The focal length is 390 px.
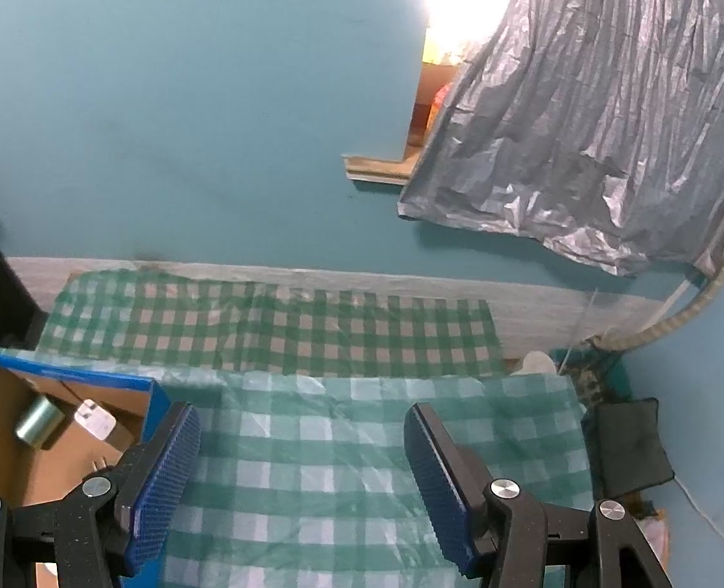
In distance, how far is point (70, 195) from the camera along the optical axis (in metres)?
0.706

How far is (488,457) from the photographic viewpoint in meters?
0.432

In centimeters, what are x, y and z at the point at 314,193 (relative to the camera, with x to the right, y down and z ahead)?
(-9.1, -20.2, 76.9)

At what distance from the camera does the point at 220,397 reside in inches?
17.04

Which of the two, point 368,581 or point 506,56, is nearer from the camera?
point 368,581

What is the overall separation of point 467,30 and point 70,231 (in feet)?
3.286

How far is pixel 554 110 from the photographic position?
0.568 metres

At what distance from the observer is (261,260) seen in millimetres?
914

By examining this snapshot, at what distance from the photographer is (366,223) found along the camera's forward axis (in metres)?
0.833

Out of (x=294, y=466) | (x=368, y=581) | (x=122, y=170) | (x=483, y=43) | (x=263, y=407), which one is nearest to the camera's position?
(x=368, y=581)

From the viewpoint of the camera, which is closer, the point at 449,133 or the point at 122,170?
the point at 449,133

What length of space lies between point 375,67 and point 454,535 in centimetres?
64.2

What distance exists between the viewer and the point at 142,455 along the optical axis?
78mm

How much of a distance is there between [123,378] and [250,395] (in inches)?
6.35

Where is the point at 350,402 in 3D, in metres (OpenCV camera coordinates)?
(-0.012, 0.128, 0.457)

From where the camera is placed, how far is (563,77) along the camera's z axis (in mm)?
516

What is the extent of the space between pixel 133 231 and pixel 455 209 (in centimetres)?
72.4

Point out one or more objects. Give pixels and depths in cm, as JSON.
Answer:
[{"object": "box", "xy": [77, 377], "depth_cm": 31.3}, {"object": "bare cloth", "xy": [332, 473], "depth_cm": 40.0}, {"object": "cup", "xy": [37, 420], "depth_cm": 32.6}]
